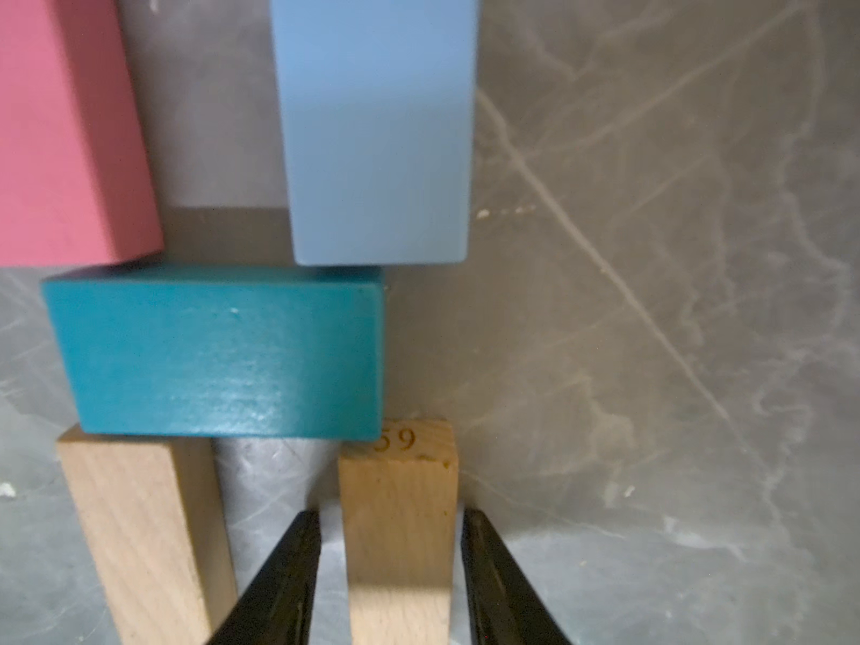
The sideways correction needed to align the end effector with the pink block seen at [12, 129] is 57 mm left.
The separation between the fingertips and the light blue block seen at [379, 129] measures 88 mm.
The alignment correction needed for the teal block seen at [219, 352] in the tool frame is 31 mm left and 53 mm up.
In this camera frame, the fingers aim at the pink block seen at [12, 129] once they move up.
